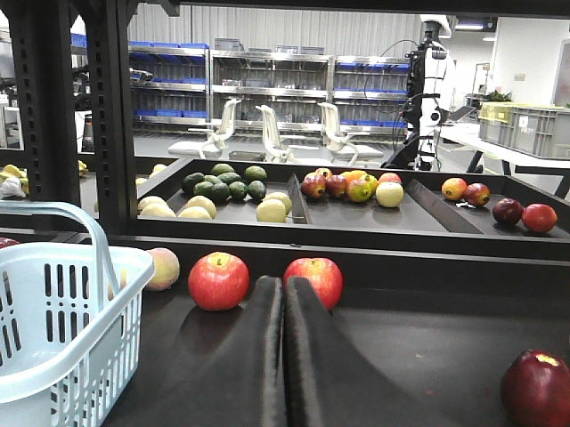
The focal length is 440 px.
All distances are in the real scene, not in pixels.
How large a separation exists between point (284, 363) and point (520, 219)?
1262mm

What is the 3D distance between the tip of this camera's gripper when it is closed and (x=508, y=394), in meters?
0.487

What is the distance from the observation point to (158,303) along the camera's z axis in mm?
731

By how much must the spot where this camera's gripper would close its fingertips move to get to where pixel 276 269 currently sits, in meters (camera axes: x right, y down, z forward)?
(-0.012, 0.097, 0.701)

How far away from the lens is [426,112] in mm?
2219

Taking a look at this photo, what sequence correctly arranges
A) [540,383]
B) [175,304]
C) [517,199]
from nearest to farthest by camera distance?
[540,383] < [175,304] < [517,199]

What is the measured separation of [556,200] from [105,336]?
126.4 centimetres

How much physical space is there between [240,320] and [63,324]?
0.582 metres

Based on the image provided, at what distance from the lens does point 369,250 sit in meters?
0.824

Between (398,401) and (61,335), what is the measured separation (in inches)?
24.49

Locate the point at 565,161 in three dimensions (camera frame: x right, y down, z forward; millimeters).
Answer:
(1259, -178, 1982)

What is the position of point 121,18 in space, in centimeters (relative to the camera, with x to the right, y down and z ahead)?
(-28.8, -32.8, 79.5)

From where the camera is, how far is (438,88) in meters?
2.182

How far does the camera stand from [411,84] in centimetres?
236.1

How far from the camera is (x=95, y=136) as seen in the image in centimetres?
81.2

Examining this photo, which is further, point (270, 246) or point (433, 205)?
point (433, 205)

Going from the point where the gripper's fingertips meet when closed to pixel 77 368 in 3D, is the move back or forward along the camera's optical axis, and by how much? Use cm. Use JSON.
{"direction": "forward", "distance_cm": 26.2}

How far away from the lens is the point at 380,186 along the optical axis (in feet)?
4.466

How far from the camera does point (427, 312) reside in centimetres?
74.4

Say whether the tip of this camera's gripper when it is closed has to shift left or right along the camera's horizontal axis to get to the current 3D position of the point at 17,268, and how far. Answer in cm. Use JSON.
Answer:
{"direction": "left", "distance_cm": 32.8}

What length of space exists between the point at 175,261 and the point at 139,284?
0.301m

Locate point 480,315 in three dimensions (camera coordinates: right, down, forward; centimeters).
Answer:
(33.1, 19.2, 74.4)

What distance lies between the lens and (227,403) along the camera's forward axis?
63mm

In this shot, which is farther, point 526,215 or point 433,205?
point 433,205

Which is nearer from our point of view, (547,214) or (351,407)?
(351,407)

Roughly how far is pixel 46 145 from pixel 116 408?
21.04 inches

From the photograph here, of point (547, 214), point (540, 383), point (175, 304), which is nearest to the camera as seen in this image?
point (540, 383)
